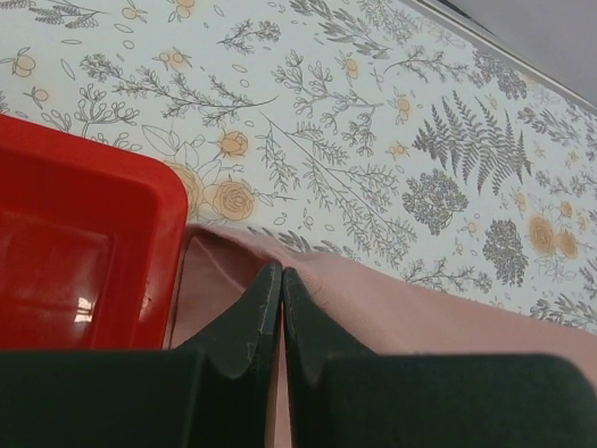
Operator: Can you estimate how far point (137, 90) is from the red tray at (30, 230)?
(A) 11 centimeters
(B) 18 centimeters
(C) 51 centimeters
(D) 30 centimeters
Robot: (A)
Operator: What's the camera depth reading for point (582, 358)?
(A) 41 centimeters
(B) 80 centimeters
Robot: (A)
Operator: From where this photo was taken, how far away is point (63, 333)?
(A) 10 centimeters
(B) 22 centimeters
(C) 33 centimeters
(D) 15 centimeters
Robot: (B)
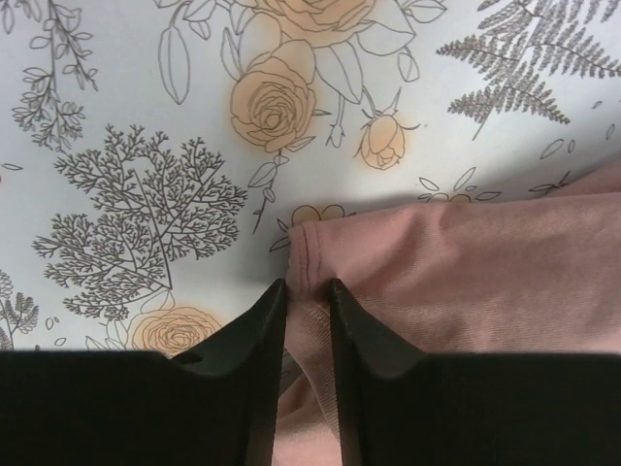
Operator: Can you estimate how far the pink t-shirt at (455, 272) is from point (450, 198)?
(A) 5 centimeters
(B) 3 centimeters
Robot: (B)
Operator: What's the camera depth reading for the pink t-shirt at (455, 272)?
(A) 9 centimeters
(B) 20 centimeters
(C) 13 centimeters
Robot: (C)
Operator: From where this photo was taken, how far away is point (232, 262)?
(A) 15 centimeters
(B) 22 centimeters
Robot: (A)
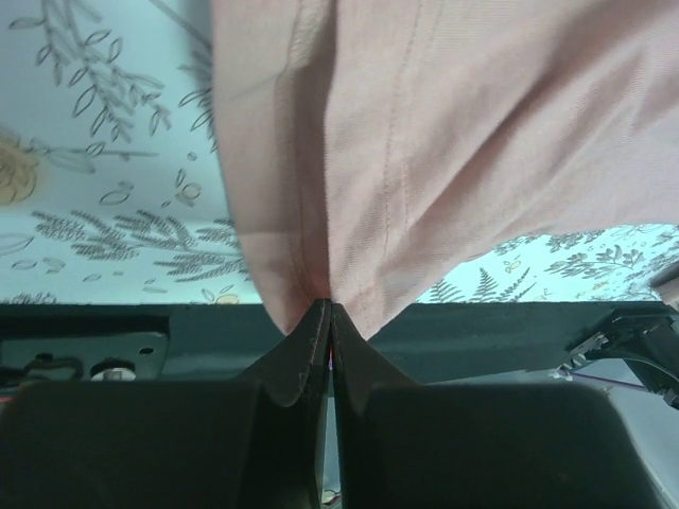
Operator: Can you estimate how far the pink cloth at (424, 159) is from point (664, 318)?
(A) 44 centimeters
(B) 213 centimeters
(C) 20 centimeters
(D) 97 centimeters
Robot: (A)
Operator: What's the camera depth reading for the pink cloth at (424, 159)?
(A) 9 centimeters
(B) 28 centimeters
(C) 16 centimeters
Robot: (C)
Operator: From where this photo was taken, how far away is point (163, 134)?
(A) 8 centimeters
(B) 12 centimeters
Robot: (B)
